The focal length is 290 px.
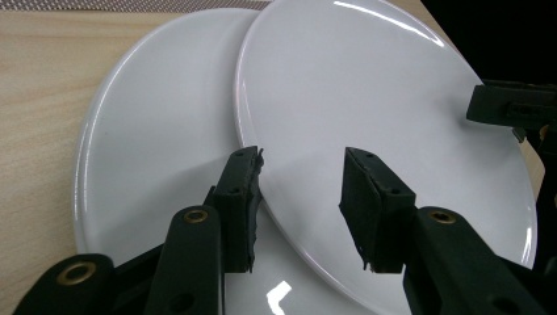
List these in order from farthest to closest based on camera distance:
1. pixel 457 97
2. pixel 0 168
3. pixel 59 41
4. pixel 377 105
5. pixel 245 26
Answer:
1. pixel 457 97
2. pixel 377 105
3. pixel 245 26
4. pixel 59 41
5. pixel 0 168

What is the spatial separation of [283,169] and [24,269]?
0.089m

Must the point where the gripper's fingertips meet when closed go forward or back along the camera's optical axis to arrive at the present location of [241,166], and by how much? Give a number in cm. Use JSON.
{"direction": "back", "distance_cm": 2.8}

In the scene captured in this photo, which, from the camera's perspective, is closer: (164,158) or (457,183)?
(164,158)

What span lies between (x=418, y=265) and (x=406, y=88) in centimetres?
16.4

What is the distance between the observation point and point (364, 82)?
0.609 feet

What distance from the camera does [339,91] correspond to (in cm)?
17.1

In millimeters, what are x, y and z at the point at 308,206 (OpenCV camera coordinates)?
(11, 19, 110)

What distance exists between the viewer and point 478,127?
216 mm

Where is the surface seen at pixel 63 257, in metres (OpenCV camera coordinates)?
(-0.069, 0.032, 0.091)

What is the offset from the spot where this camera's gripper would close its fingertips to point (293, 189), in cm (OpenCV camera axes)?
(-0.4, 0.5, -0.2)

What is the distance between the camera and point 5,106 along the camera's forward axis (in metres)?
0.102

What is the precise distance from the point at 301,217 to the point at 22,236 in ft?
0.297

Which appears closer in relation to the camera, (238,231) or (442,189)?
(238,231)

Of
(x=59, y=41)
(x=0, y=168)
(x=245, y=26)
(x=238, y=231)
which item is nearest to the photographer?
(x=238, y=231)

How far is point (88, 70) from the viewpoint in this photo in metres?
0.123

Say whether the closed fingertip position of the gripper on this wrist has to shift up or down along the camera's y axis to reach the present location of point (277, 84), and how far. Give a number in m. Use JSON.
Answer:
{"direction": "up", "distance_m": 0.044}

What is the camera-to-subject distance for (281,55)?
0.512 ft

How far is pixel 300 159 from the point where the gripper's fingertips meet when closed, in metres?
0.014

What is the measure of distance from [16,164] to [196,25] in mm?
86

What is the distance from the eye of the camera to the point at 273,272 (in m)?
0.092

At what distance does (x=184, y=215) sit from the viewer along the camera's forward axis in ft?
0.227

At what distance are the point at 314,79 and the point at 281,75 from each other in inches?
0.97

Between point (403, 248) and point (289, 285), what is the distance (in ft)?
0.125

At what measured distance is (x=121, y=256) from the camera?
8.0cm

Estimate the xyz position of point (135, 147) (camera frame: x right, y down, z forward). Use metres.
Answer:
(-0.046, -0.003, 0.091)

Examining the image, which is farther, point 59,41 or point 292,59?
point 292,59
